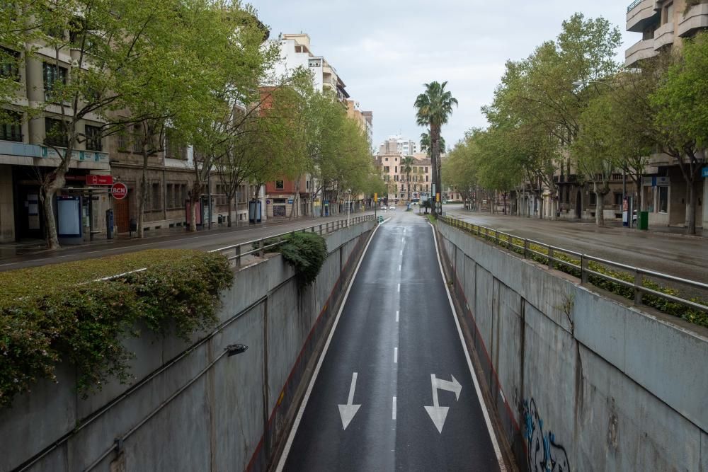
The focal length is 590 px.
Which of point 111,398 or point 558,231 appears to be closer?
point 111,398

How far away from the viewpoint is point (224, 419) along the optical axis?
12.1 metres

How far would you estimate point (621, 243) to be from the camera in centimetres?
2809

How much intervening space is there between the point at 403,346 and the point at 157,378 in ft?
62.0

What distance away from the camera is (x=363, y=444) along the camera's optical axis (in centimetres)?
1780

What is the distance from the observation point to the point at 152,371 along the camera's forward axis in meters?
8.95

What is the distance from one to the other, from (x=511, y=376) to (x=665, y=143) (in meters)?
23.9

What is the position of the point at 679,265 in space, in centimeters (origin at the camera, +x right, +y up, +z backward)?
(1020, -91, -1856)

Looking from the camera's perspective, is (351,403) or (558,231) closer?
(351,403)

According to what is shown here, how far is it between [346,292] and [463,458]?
2056 centimetres

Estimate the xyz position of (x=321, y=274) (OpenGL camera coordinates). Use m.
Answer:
(-1.54, -1.83, -28.36)

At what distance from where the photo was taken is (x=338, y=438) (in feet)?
59.7

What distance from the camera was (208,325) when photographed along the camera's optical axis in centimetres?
1030

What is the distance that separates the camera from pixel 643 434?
25.8ft

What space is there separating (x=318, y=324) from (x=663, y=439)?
20663 millimetres

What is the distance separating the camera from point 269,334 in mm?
16672

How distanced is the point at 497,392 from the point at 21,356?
16.4 metres

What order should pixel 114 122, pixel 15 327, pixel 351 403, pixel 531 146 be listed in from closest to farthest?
pixel 15 327
pixel 351 403
pixel 114 122
pixel 531 146

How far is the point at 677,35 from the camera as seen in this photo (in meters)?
42.2

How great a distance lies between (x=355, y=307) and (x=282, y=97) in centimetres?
2113

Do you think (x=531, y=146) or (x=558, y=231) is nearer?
(x=558, y=231)

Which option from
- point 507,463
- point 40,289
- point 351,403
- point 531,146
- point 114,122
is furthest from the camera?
point 531,146

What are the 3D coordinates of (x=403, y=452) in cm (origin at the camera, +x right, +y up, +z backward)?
(143, -632, -1727)
